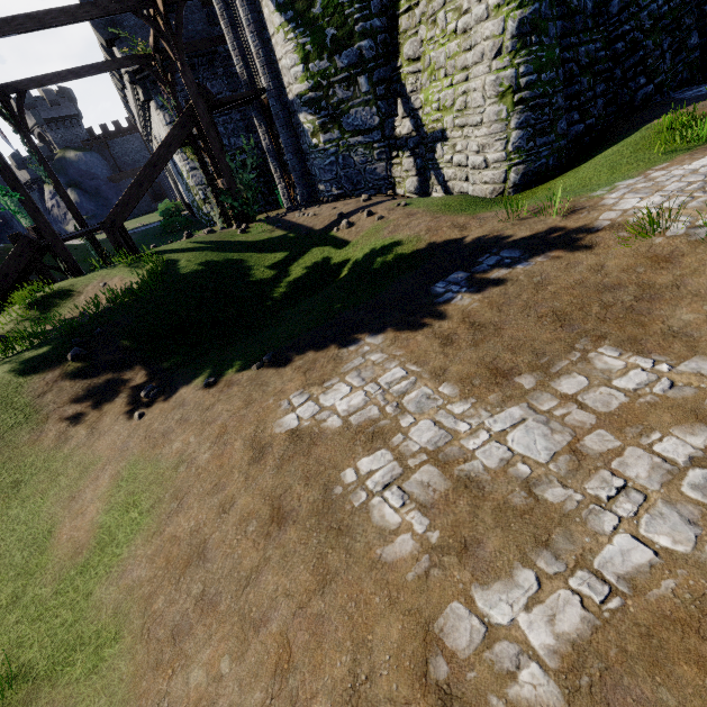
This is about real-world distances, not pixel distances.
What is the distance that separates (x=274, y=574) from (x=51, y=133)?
6992 centimetres

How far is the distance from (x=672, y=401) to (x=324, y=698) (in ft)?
11.6

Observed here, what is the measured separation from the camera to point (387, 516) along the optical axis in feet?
9.92

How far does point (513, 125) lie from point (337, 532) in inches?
384

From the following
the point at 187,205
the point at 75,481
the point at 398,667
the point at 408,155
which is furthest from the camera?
the point at 187,205

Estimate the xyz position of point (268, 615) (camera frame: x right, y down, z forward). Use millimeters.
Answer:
(-638, 1959, 2674)

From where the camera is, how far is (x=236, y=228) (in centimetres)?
1300

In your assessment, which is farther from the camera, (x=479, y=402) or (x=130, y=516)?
(x=130, y=516)

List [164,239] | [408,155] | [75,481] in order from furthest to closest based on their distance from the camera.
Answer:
[164,239] → [408,155] → [75,481]

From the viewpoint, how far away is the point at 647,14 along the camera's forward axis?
368 inches

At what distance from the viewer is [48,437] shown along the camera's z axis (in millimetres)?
5884

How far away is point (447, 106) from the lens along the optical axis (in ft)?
34.2

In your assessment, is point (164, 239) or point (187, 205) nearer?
point (164, 239)

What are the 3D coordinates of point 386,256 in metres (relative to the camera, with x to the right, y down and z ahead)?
(0.72, -2.12, 7.93)

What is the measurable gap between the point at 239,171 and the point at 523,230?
11040 millimetres

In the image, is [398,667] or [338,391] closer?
[398,667]

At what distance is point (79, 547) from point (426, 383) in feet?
14.2

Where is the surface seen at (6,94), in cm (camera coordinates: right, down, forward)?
(-1353, -1006, 1401)

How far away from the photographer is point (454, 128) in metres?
10.5

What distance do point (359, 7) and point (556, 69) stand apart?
21.9ft

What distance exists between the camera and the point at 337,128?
1321cm

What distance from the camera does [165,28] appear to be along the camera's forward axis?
11.1 meters

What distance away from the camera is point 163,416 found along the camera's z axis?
5.47m
